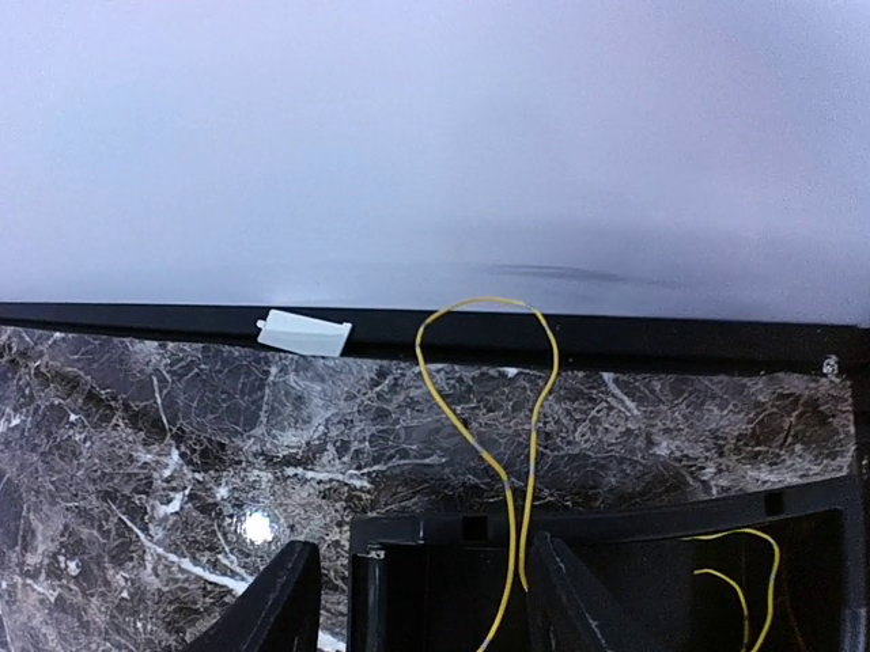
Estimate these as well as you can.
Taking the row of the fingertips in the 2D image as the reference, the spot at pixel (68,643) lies below it.
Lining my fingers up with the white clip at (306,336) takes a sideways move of 7.1 centimeters to the left.
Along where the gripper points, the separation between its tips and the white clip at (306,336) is 18.4 centimeters.
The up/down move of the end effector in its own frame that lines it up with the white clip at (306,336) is 3.7 centimeters down.
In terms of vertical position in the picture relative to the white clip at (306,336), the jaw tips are further down.
